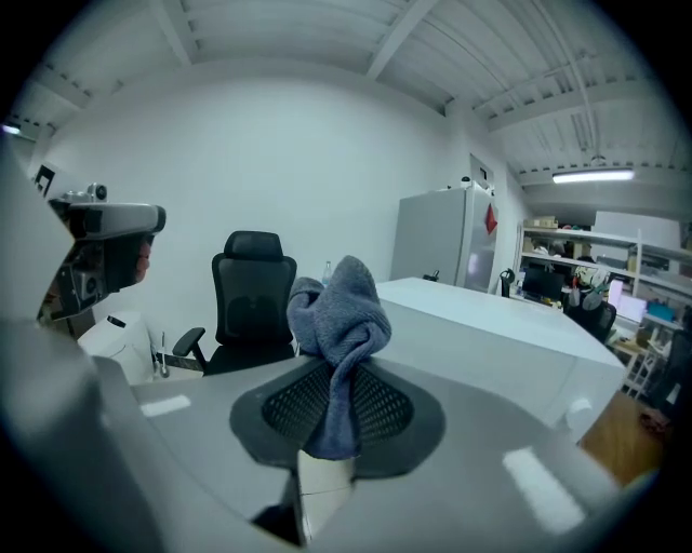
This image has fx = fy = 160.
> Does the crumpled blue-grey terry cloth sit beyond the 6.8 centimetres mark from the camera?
Yes
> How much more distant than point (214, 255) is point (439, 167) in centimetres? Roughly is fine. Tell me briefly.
Just about 37 centimetres.
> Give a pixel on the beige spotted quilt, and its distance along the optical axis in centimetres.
I don't see a beige spotted quilt.
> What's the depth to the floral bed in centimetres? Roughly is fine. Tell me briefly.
I can't see the floral bed here.
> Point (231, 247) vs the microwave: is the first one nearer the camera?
I'd need a view that shows the microwave, and this one doesn't.
